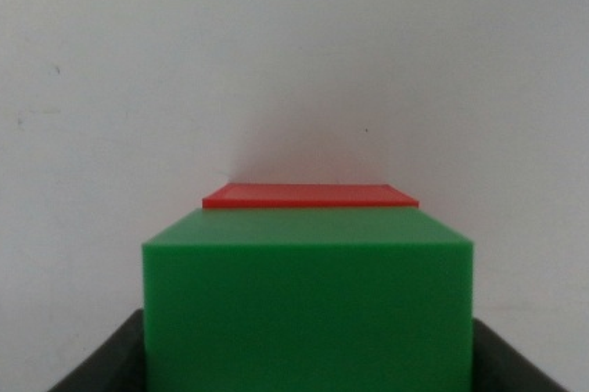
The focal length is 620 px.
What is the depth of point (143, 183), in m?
0.19
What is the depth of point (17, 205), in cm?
18.8
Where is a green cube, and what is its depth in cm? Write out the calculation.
Position in the image: (311, 299)
Edges: (146, 326), (470, 326)
Span in pixels = 470 - 146 = 324 px
Actual span ≈ 5.1 cm
Depth = focal length · actual span / span in pixels = 620 · 5.1 / 324 = 9.8 cm
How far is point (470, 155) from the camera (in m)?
0.18
